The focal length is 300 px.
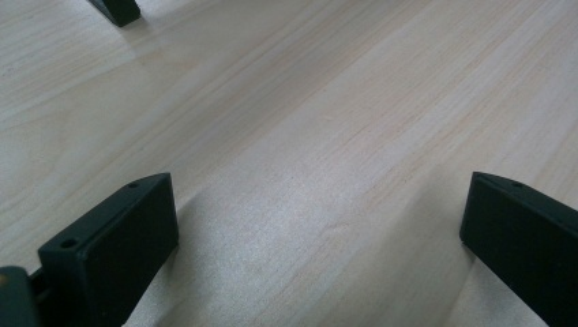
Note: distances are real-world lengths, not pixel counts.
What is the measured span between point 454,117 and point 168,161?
0.524 feet

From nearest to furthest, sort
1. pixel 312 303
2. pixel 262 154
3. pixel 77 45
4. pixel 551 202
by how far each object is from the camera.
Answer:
pixel 551 202 < pixel 312 303 < pixel 262 154 < pixel 77 45

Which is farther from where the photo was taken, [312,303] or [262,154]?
[262,154]

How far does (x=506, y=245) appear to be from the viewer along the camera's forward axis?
82 mm

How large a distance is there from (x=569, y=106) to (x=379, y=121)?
11.0 cm

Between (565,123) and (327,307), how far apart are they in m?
0.16

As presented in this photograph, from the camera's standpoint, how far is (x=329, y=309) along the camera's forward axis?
0.12 m

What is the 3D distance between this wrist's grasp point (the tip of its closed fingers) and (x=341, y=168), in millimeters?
43

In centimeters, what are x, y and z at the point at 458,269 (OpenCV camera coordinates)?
(7.5, 4.6, 12.8)

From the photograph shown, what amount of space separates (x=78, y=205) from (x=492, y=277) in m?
0.20

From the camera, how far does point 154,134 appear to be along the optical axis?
165mm

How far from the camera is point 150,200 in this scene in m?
0.08

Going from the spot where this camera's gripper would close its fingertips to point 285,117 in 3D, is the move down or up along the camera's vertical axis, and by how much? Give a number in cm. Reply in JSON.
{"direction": "up", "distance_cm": 3.2}

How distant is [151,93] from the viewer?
0.18m

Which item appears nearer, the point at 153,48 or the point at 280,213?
the point at 280,213

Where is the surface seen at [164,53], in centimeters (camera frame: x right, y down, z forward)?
(-8.2, -7.3, 19.6)

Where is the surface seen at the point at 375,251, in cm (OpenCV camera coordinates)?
(3.9, 4.0, 13.2)

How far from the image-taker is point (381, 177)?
14.9 cm

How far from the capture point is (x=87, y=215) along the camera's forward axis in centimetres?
6.9

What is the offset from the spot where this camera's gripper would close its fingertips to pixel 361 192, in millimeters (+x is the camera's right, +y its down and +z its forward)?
(26, 8, 33)

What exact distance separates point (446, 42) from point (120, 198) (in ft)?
0.69

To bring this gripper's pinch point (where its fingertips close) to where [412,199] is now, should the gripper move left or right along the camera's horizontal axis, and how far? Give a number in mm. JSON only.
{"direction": "right", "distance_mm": 50}

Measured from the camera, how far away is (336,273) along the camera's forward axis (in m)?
0.13

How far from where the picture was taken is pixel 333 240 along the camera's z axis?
5.32 inches

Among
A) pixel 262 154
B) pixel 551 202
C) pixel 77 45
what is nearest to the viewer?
pixel 551 202

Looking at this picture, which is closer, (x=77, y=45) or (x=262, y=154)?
(x=262, y=154)

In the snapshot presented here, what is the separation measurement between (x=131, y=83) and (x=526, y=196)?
0.663ft
